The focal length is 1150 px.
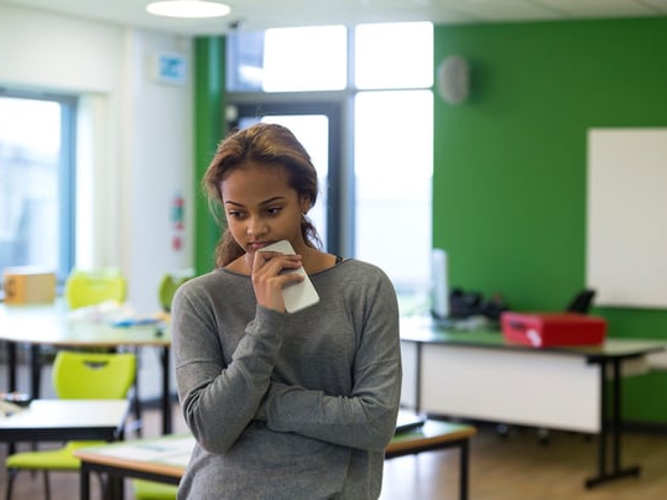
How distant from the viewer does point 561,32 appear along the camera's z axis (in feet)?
26.2

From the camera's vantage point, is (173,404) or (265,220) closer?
(265,220)

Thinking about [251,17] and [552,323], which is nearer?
[552,323]

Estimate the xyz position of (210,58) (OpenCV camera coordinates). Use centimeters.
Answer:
(-96, -149, 898)

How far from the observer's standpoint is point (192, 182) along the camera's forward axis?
9.02 metres

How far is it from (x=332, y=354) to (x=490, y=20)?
655 cm

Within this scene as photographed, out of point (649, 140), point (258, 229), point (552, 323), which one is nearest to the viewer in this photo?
point (258, 229)

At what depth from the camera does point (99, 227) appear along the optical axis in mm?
8467

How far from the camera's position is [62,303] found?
7569 millimetres

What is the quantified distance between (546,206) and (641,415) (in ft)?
5.20

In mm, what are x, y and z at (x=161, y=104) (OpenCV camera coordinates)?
(-1304, -1102, 8714)

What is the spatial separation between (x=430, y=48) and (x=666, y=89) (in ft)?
5.67

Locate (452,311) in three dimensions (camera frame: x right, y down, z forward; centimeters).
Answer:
(79, 41, 767)

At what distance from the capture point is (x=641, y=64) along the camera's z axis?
7.80 metres

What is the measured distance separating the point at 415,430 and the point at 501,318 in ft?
12.6

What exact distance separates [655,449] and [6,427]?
477cm

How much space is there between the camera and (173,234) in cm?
886

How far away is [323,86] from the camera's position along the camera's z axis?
28.9 feet

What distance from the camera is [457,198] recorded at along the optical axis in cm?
827

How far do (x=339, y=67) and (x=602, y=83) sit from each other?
201cm

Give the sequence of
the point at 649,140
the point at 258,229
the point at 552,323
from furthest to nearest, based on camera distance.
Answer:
the point at 649,140 > the point at 552,323 > the point at 258,229

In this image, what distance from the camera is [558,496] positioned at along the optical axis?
20.0ft

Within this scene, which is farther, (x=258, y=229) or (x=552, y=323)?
(x=552, y=323)
